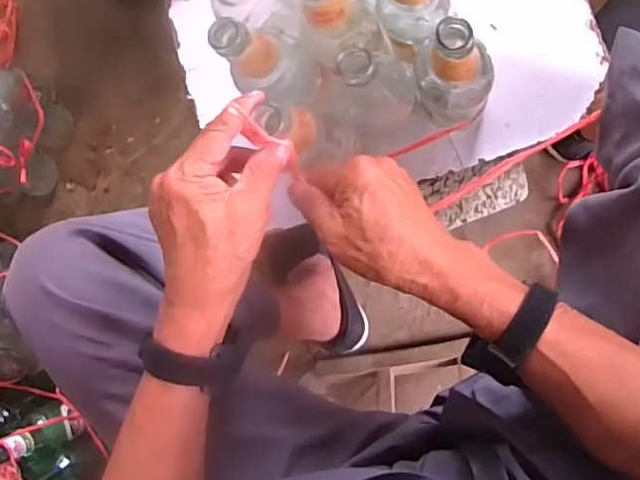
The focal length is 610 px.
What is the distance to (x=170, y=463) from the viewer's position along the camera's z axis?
37.7cm

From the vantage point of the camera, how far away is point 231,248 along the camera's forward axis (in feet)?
1.246

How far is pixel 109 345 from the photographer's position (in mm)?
448

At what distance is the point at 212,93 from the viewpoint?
0.671m

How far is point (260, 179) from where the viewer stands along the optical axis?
393 millimetres

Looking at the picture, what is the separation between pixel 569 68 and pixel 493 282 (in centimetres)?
34.1

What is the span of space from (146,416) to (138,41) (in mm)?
717

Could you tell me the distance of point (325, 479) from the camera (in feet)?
1.465

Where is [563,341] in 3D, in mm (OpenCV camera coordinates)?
(151, 67, 357)

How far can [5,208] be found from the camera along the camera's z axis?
94.0 cm

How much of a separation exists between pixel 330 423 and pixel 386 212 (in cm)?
22.4

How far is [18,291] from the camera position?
444 mm

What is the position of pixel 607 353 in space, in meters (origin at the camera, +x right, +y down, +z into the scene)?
(0.178, 0.076, 0.347)

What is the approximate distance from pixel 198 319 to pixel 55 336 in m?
0.142

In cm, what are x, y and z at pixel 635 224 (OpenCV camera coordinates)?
(21.5, -0.4, 37.7)

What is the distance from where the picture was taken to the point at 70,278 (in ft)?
1.440
